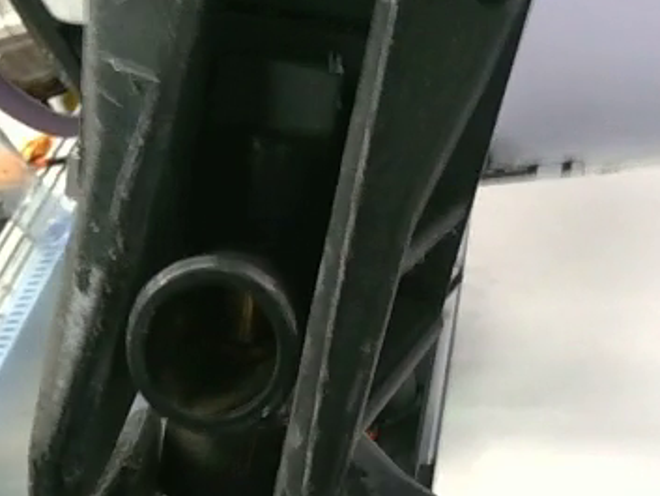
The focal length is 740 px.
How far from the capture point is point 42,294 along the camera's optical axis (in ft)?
2.610

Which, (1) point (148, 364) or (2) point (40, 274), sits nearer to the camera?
(1) point (148, 364)

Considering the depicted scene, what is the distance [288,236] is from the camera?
0.401 feet

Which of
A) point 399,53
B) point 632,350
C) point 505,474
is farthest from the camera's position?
point 632,350

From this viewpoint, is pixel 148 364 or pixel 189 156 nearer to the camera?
pixel 148 364

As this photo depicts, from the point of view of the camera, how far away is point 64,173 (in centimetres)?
95.1

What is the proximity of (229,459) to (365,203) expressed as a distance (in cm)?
5.0

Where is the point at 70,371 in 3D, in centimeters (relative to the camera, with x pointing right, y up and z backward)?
(-3.0, -1.4, -8.0)

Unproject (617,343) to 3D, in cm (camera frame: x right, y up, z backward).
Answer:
(20.5, -6.9, -53.7)

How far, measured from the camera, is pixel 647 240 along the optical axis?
0.589 m

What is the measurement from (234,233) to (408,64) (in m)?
0.039

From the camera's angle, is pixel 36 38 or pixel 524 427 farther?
pixel 524 427

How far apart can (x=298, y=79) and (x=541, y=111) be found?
636 mm

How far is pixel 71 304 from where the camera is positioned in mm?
83

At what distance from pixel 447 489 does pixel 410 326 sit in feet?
1.303

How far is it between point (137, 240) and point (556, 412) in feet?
1.563

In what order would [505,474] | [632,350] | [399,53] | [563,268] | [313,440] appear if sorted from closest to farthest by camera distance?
[313,440] → [399,53] → [505,474] → [632,350] → [563,268]

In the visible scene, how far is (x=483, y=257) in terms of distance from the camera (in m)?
0.633

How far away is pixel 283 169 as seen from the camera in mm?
122

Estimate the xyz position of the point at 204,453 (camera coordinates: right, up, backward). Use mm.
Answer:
(-20, -33, -115)

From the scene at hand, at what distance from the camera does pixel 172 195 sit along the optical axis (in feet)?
0.338

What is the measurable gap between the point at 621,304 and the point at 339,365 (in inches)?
20.49

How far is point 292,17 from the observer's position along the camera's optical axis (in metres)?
0.126
